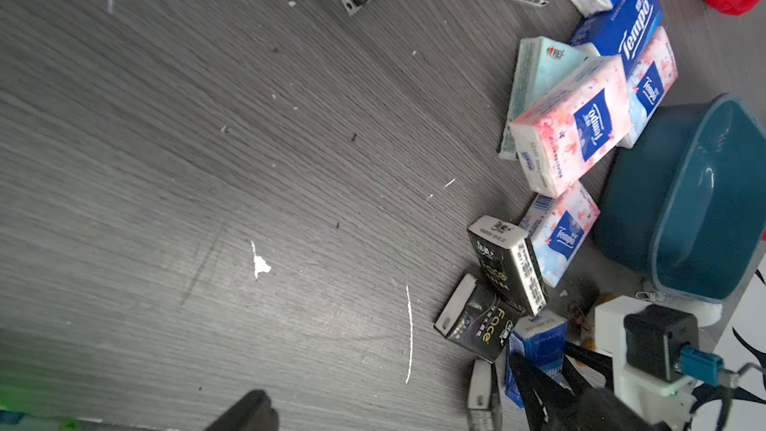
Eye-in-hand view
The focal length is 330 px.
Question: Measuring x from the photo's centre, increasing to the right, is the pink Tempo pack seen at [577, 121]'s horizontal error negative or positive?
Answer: positive

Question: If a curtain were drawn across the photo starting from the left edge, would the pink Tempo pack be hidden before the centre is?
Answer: no

